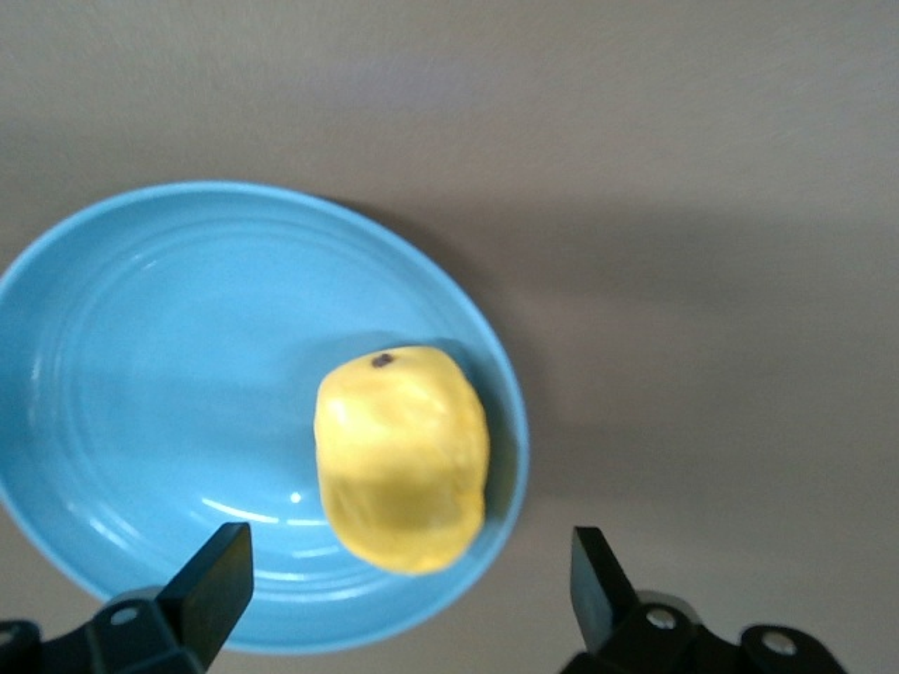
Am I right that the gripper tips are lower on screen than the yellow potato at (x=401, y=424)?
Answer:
Yes.
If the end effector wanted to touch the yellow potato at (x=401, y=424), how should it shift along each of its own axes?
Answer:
Left 0.2 inches, up 1.3 inches, forward 0.3 inches.
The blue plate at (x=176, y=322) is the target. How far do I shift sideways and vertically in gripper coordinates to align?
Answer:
Left 3.5 inches, up 2.4 inches.
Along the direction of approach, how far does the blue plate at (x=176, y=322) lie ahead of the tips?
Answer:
1.7 inches.
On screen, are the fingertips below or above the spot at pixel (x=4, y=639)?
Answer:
Above.
